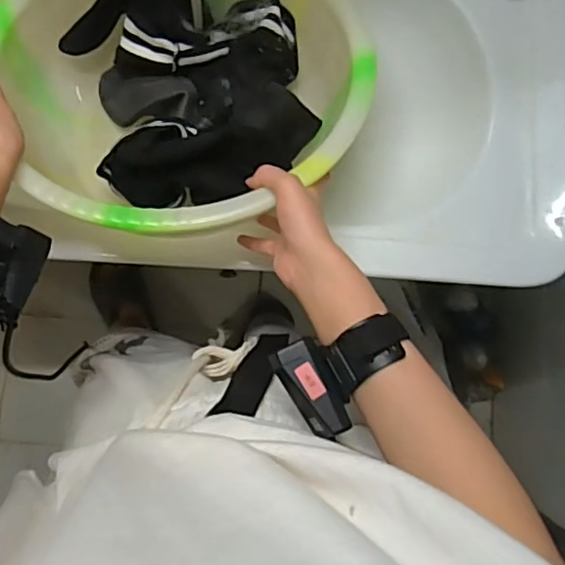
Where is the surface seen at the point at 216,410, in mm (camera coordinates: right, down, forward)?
(-51, 93, 452)

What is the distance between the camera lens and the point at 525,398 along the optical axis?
1307 millimetres

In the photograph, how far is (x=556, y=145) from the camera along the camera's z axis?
0.656 meters

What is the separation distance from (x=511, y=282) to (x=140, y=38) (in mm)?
480

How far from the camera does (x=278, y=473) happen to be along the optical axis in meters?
0.359

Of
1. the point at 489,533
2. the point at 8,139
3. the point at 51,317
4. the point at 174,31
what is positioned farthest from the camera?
the point at 51,317

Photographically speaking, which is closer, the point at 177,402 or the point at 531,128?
the point at 177,402

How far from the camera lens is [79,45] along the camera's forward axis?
0.620m

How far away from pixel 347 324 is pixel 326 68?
327 millimetres

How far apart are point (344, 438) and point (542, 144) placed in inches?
15.65

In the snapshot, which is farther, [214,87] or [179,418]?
[214,87]

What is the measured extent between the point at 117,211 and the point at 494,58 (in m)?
0.454

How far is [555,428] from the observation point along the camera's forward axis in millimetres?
1211

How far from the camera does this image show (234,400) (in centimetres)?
48.9

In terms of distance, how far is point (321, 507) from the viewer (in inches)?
13.07

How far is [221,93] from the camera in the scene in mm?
646

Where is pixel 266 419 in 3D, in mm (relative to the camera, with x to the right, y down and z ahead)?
(-15, 105, 482)

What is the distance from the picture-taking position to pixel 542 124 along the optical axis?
0.656m

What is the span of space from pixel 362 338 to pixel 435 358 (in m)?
0.847

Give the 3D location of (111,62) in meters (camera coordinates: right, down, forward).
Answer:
(-0.201, -0.259, 0.655)

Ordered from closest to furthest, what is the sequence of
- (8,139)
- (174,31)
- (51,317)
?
(8,139) < (174,31) < (51,317)

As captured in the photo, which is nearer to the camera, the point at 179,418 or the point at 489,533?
the point at 489,533

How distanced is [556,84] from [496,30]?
89 millimetres
